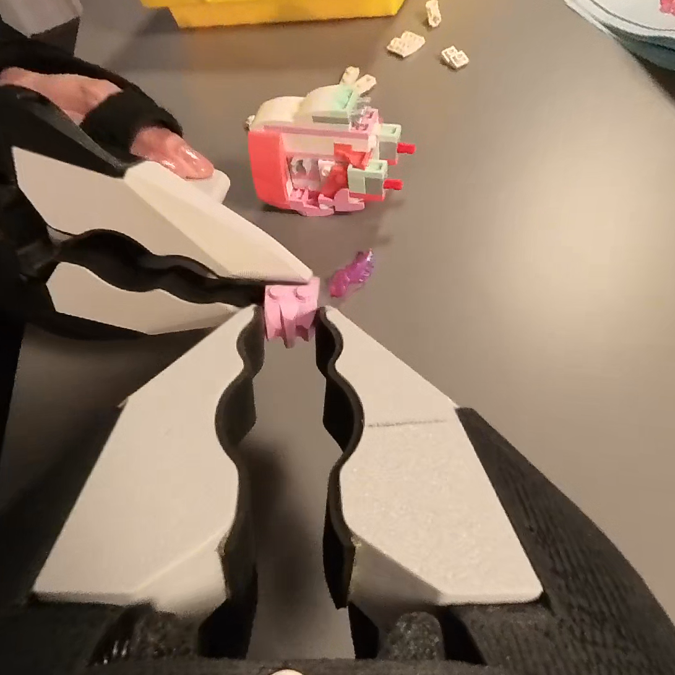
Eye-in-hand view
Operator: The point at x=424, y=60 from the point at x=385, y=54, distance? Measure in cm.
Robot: 2.9 cm
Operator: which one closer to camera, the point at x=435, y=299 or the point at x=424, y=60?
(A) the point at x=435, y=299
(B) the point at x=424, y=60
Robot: (A) the point at x=435, y=299
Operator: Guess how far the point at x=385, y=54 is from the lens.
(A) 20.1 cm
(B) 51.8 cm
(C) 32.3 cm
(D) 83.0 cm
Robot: (C) 32.3 cm
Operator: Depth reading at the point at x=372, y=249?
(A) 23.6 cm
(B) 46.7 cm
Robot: (A) 23.6 cm
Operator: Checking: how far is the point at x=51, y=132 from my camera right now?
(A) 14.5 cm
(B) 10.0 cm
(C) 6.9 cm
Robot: (A) 14.5 cm
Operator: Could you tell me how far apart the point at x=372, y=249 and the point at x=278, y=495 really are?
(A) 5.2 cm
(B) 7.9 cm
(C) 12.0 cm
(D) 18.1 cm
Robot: (C) 12.0 cm
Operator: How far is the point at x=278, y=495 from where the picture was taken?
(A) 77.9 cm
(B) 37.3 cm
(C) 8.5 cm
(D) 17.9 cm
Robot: (D) 17.9 cm
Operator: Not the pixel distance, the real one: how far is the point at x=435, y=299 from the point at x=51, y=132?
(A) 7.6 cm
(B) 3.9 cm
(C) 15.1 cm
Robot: (C) 15.1 cm
